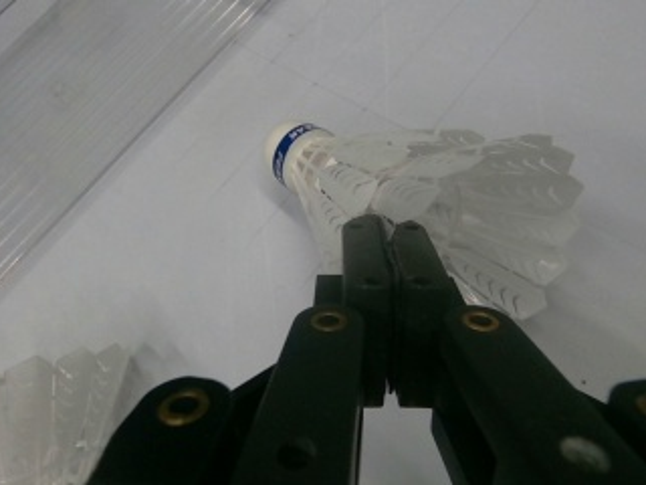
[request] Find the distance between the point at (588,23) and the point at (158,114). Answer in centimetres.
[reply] 19.5
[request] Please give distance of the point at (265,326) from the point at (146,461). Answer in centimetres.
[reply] 10.9
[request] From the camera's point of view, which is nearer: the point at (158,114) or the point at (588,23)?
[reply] point at (588,23)
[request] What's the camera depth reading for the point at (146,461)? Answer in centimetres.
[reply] 5.0
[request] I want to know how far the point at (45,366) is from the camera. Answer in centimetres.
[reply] 12.5
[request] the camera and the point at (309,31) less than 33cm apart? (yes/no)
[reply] yes
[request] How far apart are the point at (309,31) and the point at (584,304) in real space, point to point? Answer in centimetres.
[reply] 17.0
